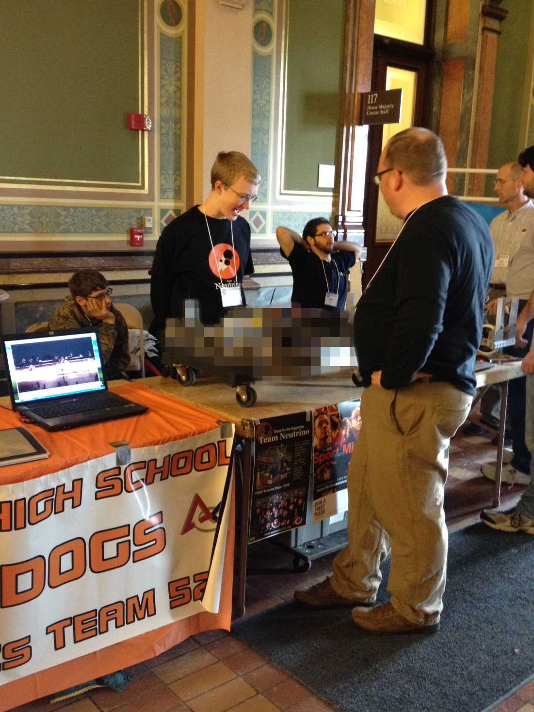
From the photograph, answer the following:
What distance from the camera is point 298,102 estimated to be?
4976 mm

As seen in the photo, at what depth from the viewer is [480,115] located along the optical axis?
6160 millimetres

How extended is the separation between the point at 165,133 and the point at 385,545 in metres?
3.00

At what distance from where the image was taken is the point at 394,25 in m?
5.91

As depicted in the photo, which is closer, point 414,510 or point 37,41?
point 414,510

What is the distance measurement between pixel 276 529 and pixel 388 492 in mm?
398

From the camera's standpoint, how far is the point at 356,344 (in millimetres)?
2058

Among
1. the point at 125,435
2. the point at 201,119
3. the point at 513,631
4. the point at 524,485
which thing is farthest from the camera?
the point at 201,119

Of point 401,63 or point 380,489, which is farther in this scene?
point 401,63

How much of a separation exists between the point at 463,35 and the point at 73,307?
200 inches

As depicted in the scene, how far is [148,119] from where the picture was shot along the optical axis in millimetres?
4196

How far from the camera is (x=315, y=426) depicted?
2243mm

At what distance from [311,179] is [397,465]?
354 cm

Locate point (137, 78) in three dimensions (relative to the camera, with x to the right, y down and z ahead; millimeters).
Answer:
(-771, -1646, 4136)

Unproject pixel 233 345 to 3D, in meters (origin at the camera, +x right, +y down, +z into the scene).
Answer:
(-0.10, -0.03, 2.07)

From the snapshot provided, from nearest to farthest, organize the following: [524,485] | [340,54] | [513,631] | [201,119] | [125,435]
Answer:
[125,435]
[513,631]
[524,485]
[201,119]
[340,54]

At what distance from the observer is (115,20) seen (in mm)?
3986

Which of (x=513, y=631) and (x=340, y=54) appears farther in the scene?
(x=340, y=54)

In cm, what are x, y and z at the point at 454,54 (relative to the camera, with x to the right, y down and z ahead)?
(165, -267, 619)

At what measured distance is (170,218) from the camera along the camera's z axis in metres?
4.44

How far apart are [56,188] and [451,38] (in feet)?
13.4

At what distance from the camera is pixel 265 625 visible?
2.22 meters

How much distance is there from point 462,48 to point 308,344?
508 centimetres
